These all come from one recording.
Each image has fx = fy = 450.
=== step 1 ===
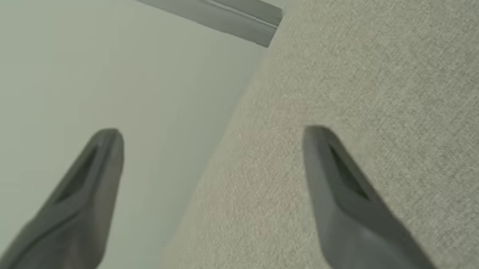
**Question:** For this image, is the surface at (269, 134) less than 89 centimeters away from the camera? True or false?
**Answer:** true

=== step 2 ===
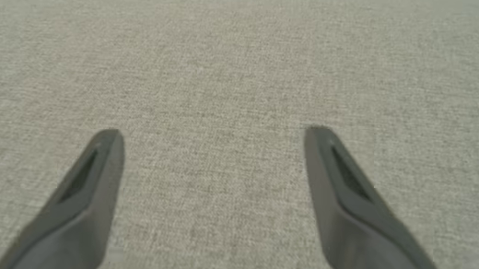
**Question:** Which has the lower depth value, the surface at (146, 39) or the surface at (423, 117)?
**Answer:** the surface at (423, 117)

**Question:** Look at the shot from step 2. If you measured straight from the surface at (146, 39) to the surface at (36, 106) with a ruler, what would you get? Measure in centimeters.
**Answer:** about 8.0 centimeters

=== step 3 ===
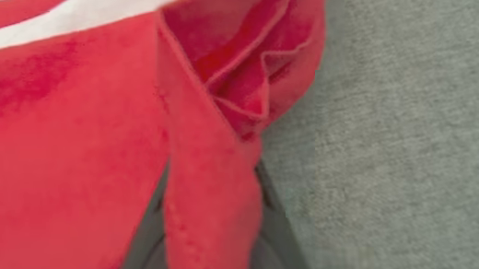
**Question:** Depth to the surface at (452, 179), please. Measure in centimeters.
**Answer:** about 11.4 centimeters

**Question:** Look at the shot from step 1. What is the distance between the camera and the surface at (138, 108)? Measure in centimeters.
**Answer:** about 83.9 centimeters

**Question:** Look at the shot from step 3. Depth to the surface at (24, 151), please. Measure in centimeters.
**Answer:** about 13.0 centimeters

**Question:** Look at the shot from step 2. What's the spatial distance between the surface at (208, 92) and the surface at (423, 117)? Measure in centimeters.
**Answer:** about 9.4 centimeters

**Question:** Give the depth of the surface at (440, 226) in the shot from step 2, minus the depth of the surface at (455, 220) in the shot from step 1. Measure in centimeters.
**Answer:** -3.8 centimeters

